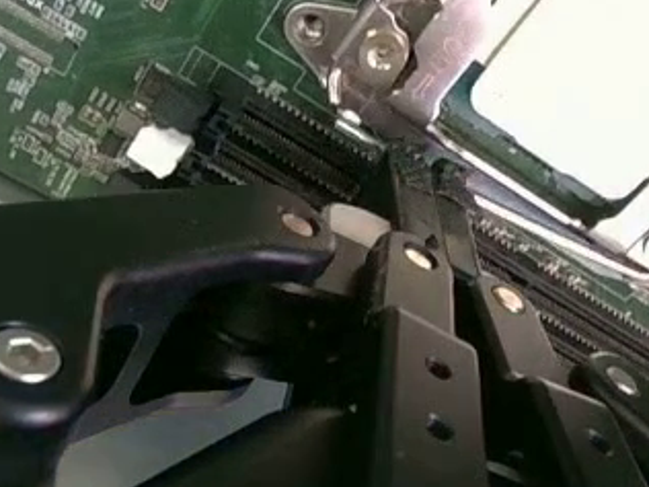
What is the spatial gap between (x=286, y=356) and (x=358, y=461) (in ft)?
0.12

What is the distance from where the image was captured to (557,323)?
17.7cm

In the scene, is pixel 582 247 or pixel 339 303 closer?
pixel 339 303

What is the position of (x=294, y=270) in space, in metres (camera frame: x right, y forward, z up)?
(-0.004, 0.106, -0.003)

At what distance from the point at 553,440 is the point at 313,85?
8.6 cm

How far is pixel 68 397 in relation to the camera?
0.229 ft

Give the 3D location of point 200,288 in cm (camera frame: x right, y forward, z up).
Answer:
(-1.5, 9.8, -0.5)

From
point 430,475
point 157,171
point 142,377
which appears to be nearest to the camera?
point 430,475

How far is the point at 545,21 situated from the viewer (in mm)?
135

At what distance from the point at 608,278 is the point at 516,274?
0.068 ft

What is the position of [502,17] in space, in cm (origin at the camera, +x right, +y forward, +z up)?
(3.0, 13.6, 3.8)

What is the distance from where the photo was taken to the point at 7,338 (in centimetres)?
7.2

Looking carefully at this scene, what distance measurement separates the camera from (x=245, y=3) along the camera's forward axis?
0.477ft

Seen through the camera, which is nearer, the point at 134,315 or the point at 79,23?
the point at 134,315

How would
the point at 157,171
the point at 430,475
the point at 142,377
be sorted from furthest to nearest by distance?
1. the point at 157,171
2. the point at 142,377
3. the point at 430,475

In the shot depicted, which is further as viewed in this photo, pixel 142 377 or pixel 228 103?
pixel 228 103

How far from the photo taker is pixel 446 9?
5.36 inches

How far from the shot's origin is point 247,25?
0.485ft

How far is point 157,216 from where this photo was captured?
0.10 m

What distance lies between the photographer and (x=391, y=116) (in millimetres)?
151

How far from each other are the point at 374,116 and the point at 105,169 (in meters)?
0.06

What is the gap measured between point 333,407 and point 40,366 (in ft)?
0.11

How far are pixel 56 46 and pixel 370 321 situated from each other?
89 mm
